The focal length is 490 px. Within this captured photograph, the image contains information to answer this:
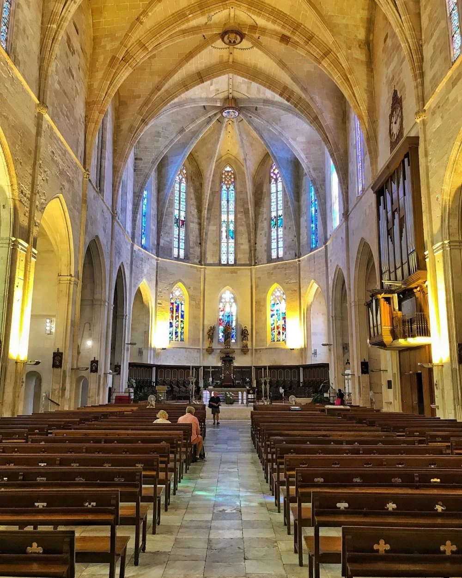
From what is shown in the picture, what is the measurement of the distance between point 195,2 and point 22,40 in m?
8.86

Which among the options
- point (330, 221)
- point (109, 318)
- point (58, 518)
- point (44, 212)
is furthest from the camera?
point (330, 221)

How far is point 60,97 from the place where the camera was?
56.4ft

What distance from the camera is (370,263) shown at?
76.9 ft

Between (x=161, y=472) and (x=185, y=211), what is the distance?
29823 mm

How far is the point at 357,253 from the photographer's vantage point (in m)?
23.0

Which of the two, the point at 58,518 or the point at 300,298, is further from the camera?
the point at 300,298

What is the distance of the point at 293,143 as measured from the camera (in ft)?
98.2

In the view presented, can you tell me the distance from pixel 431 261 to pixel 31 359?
15.1m

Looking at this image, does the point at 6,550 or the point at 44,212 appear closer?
the point at 6,550

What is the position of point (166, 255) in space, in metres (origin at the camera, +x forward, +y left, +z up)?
(34.19, 4.46, 2.35)

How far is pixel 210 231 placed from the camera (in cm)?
3641

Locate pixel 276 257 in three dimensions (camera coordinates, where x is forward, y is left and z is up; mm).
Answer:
(34906, -3250, 2238)

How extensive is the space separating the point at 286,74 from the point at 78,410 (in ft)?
60.7

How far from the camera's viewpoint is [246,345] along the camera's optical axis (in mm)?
34500

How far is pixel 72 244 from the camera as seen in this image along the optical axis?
1888cm

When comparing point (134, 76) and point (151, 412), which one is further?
point (134, 76)

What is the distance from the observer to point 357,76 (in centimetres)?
2059

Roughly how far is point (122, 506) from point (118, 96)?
2312 centimetres

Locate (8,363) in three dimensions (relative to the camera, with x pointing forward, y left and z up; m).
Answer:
(13.41, 6.04, -2.01)

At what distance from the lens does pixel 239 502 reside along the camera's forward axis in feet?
23.7

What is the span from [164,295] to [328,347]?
11.8 meters

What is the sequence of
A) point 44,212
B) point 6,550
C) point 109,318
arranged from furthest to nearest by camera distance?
point 109,318
point 44,212
point 6,550
